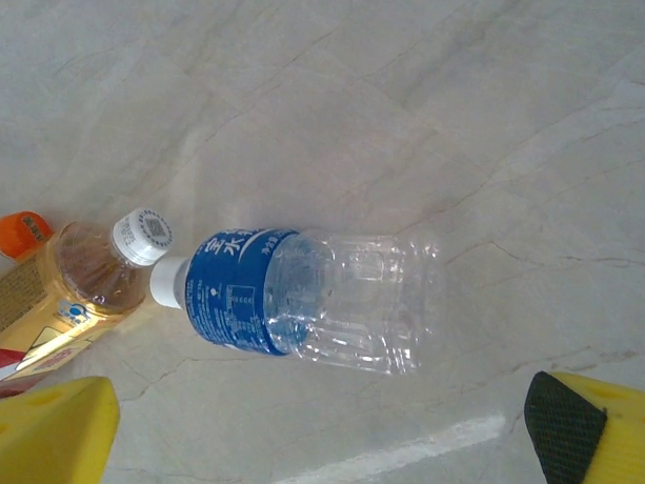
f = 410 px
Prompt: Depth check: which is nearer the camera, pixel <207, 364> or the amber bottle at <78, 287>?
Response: The amber bottle at <78, 287> sits closer.

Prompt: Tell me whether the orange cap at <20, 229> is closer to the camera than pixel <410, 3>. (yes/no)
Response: No

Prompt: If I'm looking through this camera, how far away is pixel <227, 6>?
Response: Its depth is about 248 mm.

